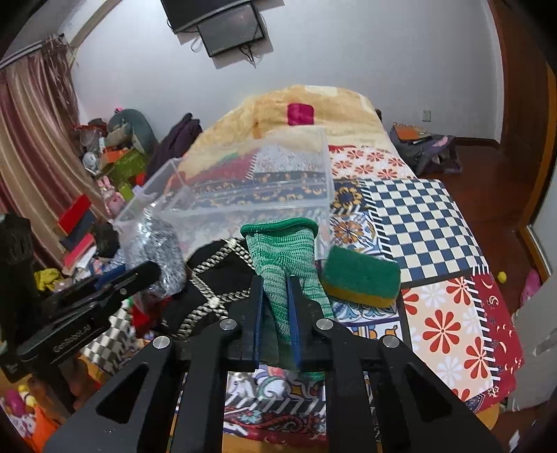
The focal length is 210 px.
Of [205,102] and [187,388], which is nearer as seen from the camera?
[187,388]

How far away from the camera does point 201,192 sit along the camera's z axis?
0.353 meters

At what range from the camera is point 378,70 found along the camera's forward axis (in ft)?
3.227

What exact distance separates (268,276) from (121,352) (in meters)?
0.200

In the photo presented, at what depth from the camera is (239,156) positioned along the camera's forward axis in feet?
0.984

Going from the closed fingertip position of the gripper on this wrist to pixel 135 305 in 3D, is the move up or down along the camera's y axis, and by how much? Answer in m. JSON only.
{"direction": "down", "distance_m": 0.027}

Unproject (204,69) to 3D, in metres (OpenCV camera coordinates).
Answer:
(-0.466, -1.114, 1.123)

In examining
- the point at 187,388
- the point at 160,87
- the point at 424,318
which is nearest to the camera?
the point at 187,388

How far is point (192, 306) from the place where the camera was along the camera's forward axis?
5.43 inches

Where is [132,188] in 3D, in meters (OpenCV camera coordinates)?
(-0.860, -0.263, 1.105)

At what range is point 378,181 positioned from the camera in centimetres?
26.8

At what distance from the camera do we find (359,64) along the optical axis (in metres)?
0.985

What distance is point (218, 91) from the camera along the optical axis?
1246mm

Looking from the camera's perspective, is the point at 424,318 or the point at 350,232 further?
the point at 350,232

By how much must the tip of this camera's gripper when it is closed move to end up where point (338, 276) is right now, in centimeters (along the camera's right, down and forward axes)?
(4.8, -0.3, 2.3)

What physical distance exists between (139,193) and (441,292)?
36.6cm

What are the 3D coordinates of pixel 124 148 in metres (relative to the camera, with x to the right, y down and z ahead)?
(-1.228, -0.683, 1.377)

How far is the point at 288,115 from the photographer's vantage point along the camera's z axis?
0.599 meters

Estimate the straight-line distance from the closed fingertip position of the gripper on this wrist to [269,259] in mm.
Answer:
20

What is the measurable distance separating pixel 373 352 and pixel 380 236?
16.6 centimetres

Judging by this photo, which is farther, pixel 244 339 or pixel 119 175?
pixel 119 175

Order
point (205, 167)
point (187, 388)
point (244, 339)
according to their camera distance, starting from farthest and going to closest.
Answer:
point (205, 167), point (244, 339), point (187, 388)

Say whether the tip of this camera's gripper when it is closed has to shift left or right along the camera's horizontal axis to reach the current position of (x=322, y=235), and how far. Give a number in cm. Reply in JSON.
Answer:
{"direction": "right", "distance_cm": 4.1}

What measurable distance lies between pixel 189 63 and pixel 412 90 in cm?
156.1

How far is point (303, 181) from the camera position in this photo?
30.4cm

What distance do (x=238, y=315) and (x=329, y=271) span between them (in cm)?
9.1

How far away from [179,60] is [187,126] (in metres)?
0.809
